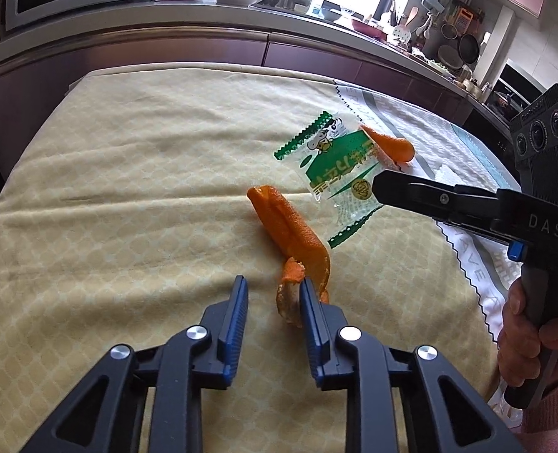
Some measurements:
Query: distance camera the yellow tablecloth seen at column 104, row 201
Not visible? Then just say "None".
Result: approx. 13.2 cm
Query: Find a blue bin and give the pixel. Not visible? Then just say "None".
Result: None
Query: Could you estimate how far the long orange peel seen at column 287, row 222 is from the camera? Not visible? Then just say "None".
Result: approx. 13.8 cm
